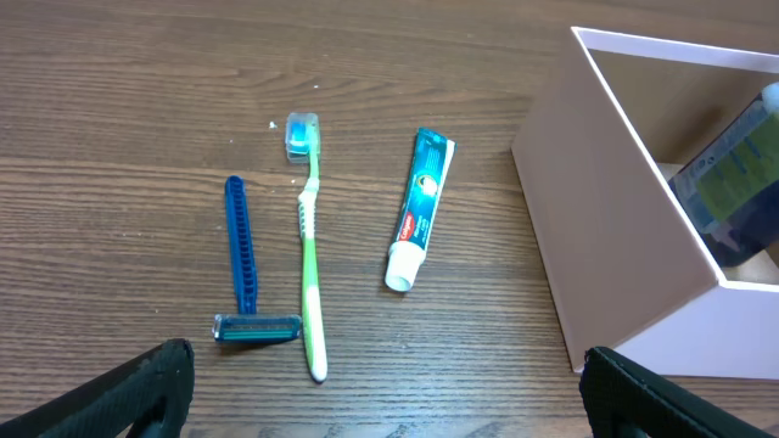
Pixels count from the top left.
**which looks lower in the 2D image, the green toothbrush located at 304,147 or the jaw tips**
The jaw tips

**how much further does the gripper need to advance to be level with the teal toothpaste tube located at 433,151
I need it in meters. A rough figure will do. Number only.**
0.21

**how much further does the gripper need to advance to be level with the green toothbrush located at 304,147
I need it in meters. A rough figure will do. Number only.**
0.20

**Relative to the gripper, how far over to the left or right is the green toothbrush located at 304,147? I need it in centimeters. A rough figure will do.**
left 6

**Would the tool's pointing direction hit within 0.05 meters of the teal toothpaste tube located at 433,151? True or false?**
True

